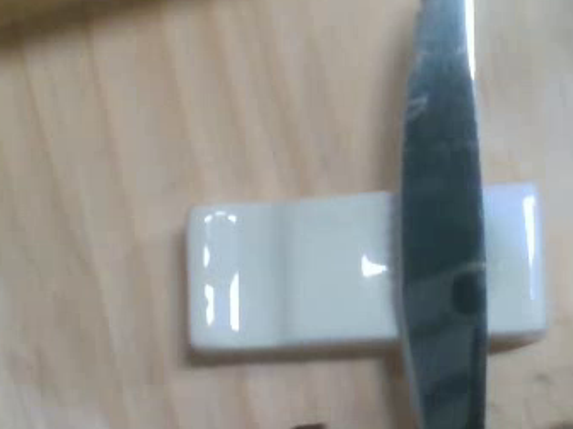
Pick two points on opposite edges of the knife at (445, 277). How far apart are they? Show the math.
Physical size ~ 1.7 cm
Opposite edges: (398, 279), (485, 276)
Apparent size = sqrt((485 - 398)**2 + (279 - 276)**2) = 87 px
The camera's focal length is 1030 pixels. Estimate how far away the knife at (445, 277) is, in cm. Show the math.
Depth = focal length * physical size / apparent size = 1030 * 1.7 / 87 = 20.1 cm
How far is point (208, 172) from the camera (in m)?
0.237
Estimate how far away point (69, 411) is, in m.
0.236
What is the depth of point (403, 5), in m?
0.235
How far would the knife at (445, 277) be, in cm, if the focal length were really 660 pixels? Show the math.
Depth = focal length * physical size / apparent size = 660 * 1.7 / 87 = 12.9 cm
